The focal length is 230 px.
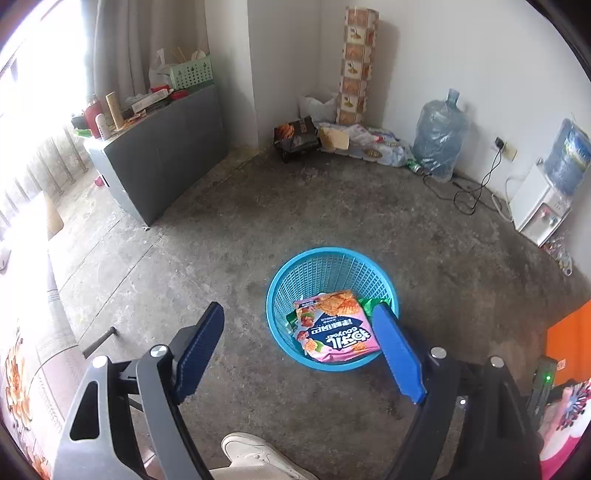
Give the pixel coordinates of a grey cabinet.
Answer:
[159, 148]

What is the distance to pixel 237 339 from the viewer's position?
0.56m

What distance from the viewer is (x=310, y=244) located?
2.443 ft

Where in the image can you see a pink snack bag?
[334,334]

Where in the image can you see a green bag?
[373, 304]

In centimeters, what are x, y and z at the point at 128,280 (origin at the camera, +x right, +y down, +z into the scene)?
(-60.9, 11.6, 65.8)

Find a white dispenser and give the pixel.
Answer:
(539,207)

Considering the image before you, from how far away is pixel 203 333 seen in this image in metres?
0.09

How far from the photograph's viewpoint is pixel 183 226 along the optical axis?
800mm

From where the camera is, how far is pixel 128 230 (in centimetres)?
79.7

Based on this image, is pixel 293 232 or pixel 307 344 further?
pixel 293 232

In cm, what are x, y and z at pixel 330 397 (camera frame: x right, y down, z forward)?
(8.6, 37.3, 47.4)

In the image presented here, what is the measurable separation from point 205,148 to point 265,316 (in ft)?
2.58

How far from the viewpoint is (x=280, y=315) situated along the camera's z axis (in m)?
0.44

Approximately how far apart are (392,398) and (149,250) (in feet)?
3.07

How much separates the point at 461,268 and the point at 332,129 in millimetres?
813

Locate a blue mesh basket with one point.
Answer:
(314,266)

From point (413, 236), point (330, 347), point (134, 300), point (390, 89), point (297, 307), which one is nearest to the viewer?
point (330, 347)

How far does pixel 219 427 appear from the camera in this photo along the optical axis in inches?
16.37

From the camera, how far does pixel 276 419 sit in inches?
17.32

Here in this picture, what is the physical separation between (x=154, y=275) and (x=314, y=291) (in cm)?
54.5

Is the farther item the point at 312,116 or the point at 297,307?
the point at 312,116
